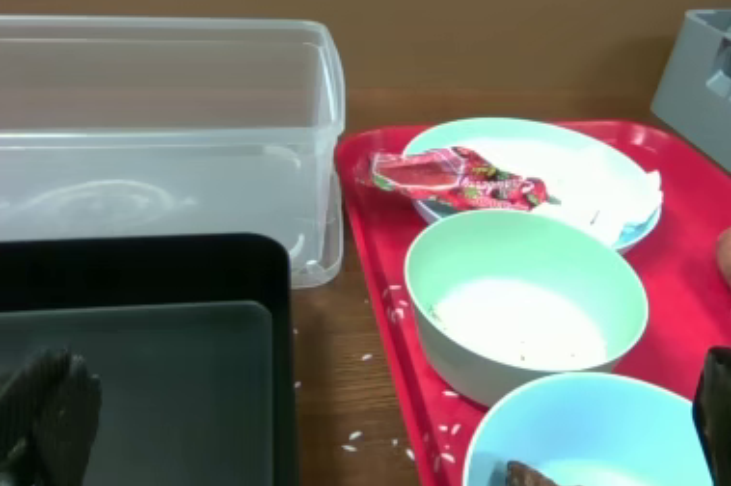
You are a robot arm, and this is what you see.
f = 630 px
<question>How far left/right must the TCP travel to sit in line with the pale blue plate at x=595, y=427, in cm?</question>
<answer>right 8.5 cm</answer>
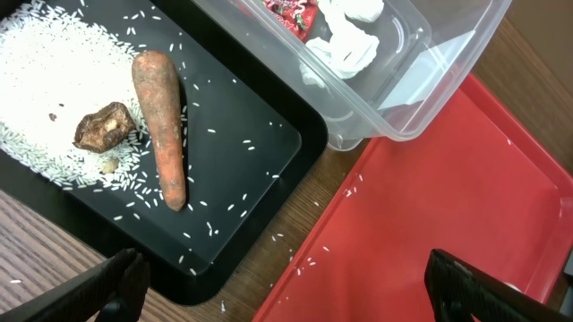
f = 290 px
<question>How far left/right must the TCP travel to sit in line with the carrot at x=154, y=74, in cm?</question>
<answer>left 10.0 cm</answer>
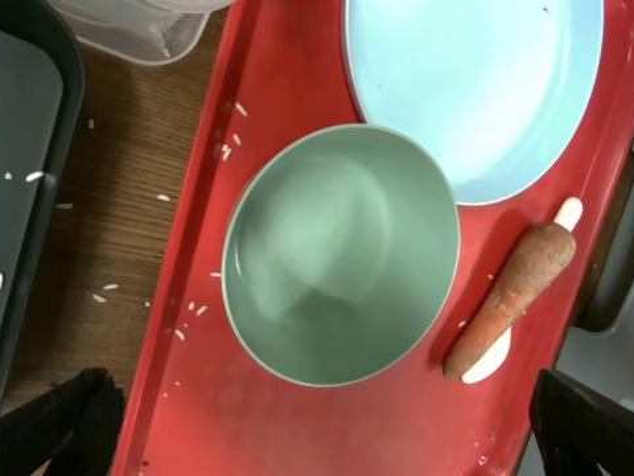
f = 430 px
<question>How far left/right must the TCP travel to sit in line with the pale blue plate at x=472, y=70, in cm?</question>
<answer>right 8.6 cm</answer>
